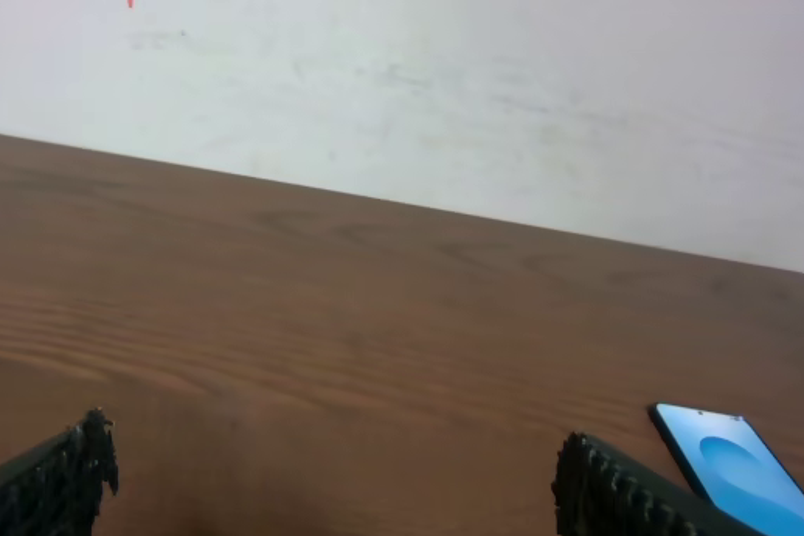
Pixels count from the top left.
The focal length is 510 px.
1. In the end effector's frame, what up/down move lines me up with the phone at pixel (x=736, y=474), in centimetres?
down by 18.7
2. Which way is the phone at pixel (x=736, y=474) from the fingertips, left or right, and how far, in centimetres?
right by 26.4
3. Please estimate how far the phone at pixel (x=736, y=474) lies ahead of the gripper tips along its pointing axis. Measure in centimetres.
16.8
